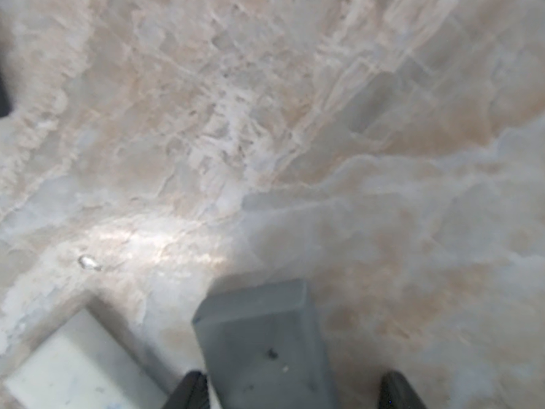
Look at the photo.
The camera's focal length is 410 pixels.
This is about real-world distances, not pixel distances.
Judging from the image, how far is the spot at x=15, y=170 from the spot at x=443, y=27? 0.095 meters.
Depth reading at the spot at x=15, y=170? 0.096 meters.
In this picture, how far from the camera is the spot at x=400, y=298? 0.091 meters.
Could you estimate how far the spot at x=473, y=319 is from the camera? 0.090 meters.
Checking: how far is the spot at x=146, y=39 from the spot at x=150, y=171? 0.025 meters.
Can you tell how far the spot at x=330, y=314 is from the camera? 0.095 meters.
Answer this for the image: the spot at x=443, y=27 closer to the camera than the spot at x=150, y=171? Yes.
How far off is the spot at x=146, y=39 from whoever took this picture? 0.081 meters.
